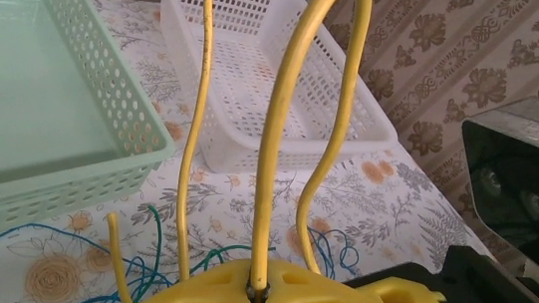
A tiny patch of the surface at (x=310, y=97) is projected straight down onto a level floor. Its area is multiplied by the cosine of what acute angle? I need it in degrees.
79
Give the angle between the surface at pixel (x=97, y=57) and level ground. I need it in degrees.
86
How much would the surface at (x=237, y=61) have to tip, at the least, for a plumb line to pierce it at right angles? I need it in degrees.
1
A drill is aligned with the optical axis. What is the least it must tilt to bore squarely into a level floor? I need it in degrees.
51
